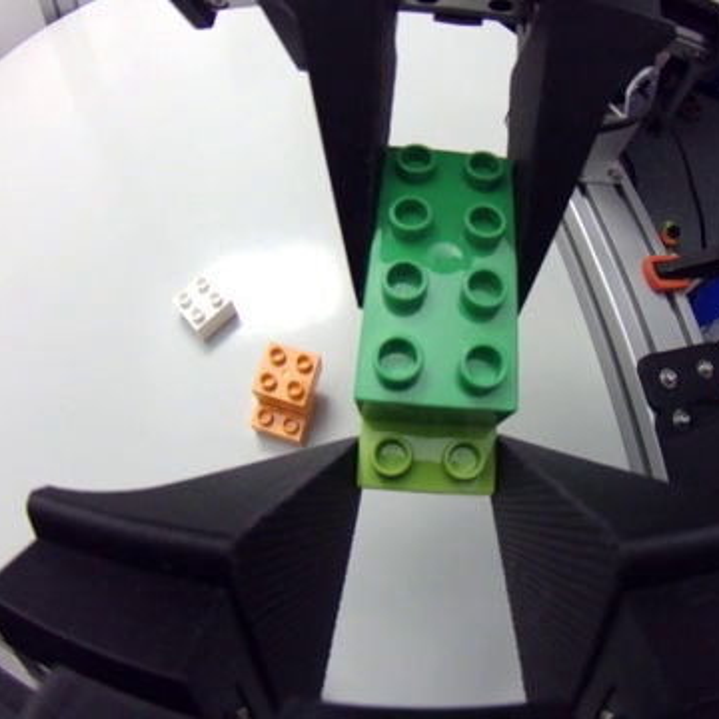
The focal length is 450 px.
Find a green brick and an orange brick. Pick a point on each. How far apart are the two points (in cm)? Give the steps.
Green brick: at (436, 376), depth ≈ 8.9 cm
Orange brick: at (286, 378), depth ≈ 24.1 cm
Gap in the image plane ≈ 8.0 cm
Depth gap = 24.1 - 8.9 = 15.2 cm
Distance = √(gap in the image plane² + depth gap²) = √(8.0² + 15.2²) = 17.2 cm
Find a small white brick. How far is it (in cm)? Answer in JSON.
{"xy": [206, 308], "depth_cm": 27.0}
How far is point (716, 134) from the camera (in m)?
1.762
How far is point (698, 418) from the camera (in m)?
0.249
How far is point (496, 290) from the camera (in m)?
0.094
